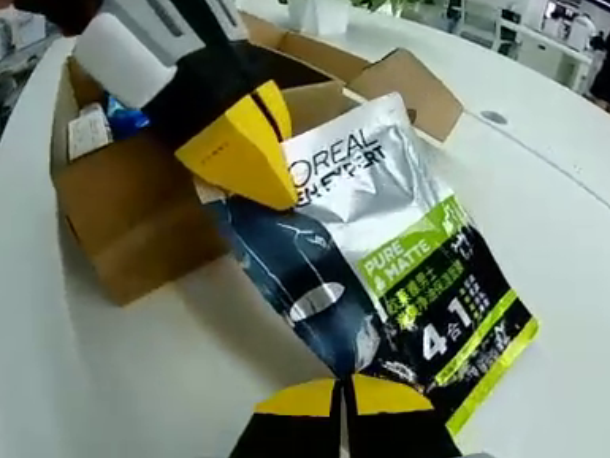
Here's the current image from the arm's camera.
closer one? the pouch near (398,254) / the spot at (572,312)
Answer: Between the pouch near (398,254) and the spot at (572,312), the one more in the foreground is the pouch near (398,254).
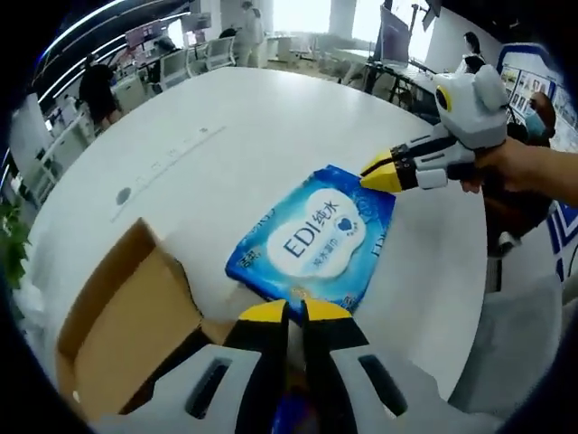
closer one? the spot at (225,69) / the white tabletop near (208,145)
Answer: Between the spot at (225,69) and the white tabletop near (208,145), the one more in the foreground is the white tabletop near (208,145).
